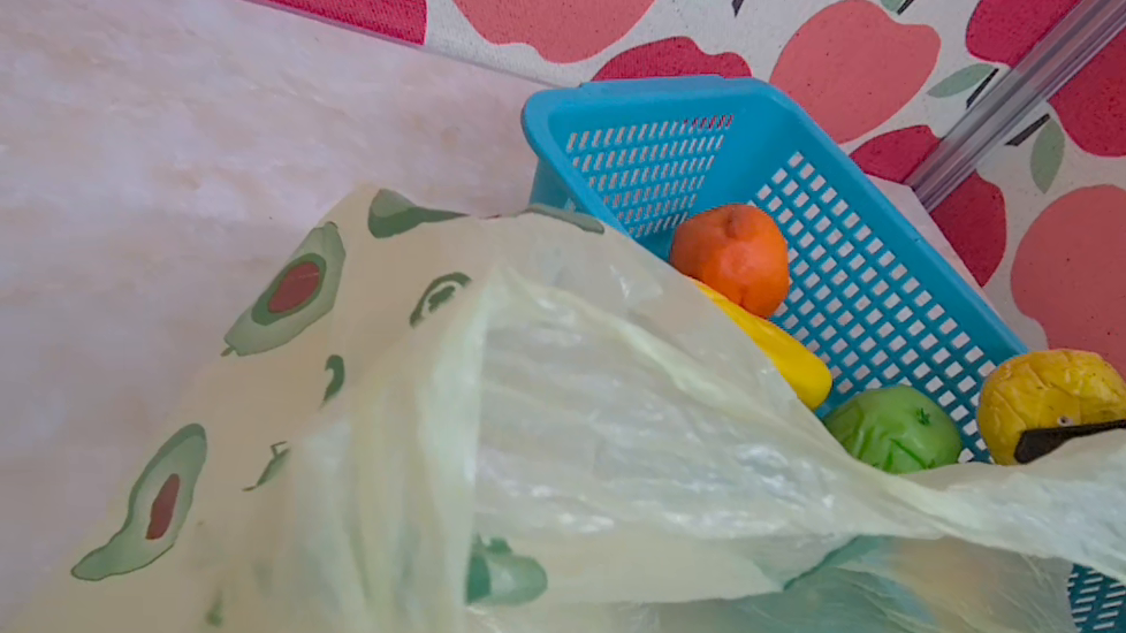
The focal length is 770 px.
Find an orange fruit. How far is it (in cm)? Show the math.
Location: (730, 249)
Opposite edges: (687, 220), (789, 282)
Span in the image = sqrt((789 - 687)^2 + (282 - 220)^2) = 119 px
Real span: about 6.4 cm
Depth = focal length * real span / span in the image = 770 * 6.4 / 119 = 41.4 cm
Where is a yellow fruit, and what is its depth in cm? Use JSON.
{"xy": [1052, 388], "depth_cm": 35.4}
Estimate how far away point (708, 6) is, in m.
0.639
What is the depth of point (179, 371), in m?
0.324
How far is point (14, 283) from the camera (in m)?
0.313
